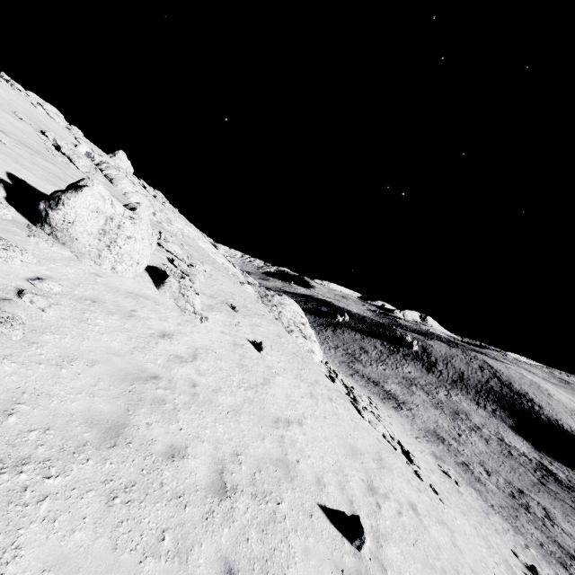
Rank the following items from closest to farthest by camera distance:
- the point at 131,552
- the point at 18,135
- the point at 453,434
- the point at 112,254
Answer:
the point at 131,552
the point at 112,254
the point at 18,135
the point at 453,434

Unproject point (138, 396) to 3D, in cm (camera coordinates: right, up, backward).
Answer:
(-316, -232, -611)

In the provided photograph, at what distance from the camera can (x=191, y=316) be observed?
11.4 metres

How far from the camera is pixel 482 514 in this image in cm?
2136

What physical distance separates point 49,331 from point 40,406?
1967mm

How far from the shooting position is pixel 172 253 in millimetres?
16766

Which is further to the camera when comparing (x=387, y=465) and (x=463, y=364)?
(x=463, y=364)

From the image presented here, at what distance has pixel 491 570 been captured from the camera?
38.4 ft

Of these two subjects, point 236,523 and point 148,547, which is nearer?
point 148,547

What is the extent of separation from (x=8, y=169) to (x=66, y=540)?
42.0 feet

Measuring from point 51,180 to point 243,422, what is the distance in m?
13.5

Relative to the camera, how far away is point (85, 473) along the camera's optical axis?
4.20 meters

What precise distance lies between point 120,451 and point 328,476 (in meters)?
5.84

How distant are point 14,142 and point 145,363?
1379cm

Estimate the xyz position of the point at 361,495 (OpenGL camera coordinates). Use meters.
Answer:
(2.20, -6.17, -8.53)

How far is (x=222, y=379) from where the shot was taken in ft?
29.3

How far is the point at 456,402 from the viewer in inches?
2389

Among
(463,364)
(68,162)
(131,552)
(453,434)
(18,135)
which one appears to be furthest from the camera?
(463,364)

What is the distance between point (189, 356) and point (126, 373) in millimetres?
2474

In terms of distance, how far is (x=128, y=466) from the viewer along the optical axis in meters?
4.70

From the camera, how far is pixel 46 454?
4.07 meters

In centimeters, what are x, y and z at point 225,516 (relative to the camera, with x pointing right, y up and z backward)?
(-109, -401, -504)

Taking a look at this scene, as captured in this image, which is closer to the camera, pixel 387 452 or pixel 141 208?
pixel 141 208
